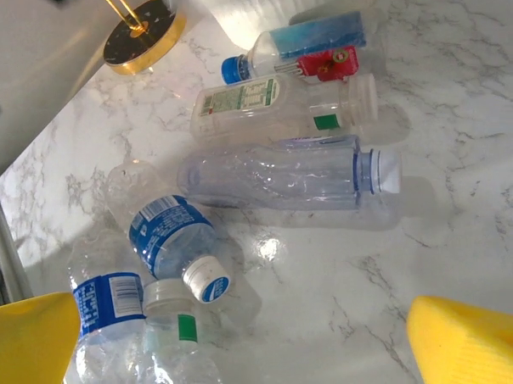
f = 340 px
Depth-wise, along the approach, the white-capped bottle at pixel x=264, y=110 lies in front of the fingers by 8.3 in.
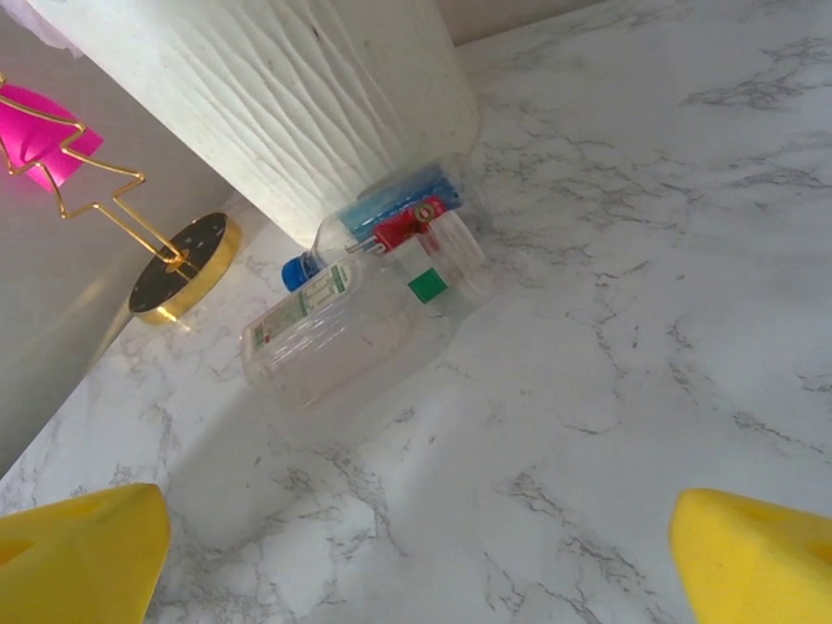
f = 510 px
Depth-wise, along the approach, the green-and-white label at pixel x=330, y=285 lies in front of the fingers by 8.7 in.
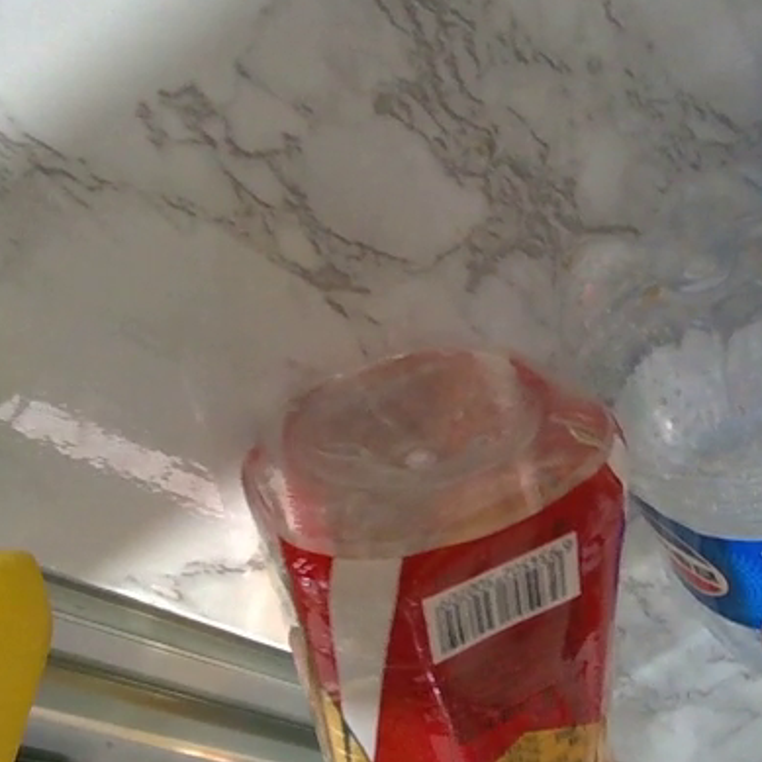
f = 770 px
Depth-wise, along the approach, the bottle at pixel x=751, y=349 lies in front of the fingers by 1.8 in.
